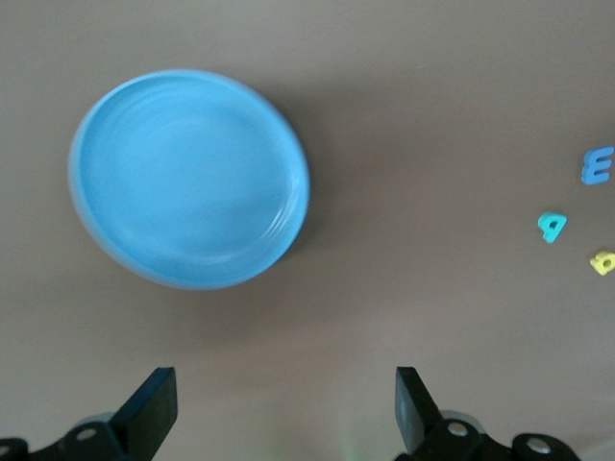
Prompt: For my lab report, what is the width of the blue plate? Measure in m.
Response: About 0.200 metres.

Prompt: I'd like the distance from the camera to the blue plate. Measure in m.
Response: About 0.335 metres.

